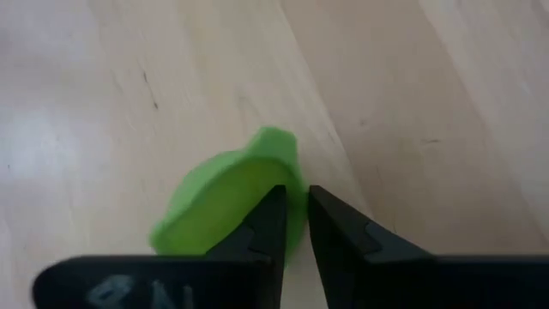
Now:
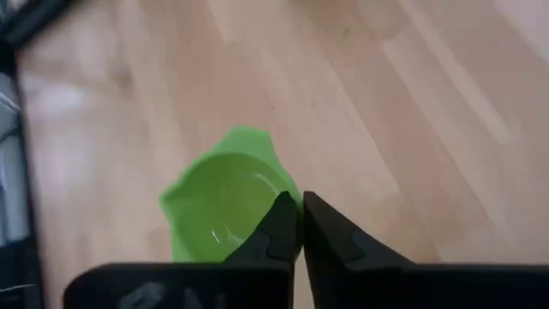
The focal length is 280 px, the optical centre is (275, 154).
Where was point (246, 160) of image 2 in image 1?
moved
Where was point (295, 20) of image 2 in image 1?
out of view
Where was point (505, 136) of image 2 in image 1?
out of view
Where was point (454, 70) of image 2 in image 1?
out of view
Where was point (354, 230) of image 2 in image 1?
on the gripper
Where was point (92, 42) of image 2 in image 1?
out of view
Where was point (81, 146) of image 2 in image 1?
out of view
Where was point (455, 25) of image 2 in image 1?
out of view
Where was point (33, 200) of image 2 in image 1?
out of view
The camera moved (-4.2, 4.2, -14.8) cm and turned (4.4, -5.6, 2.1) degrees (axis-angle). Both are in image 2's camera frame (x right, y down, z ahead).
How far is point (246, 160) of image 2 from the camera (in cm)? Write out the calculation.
Same point in image 1: it moved, so can't triangulate
Estimated depth ≈ 11.5 cm
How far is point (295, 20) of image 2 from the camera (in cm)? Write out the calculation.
Same point in image 1: out of view, so can't triangulate
Estimated depth ≈ 29.2 cm
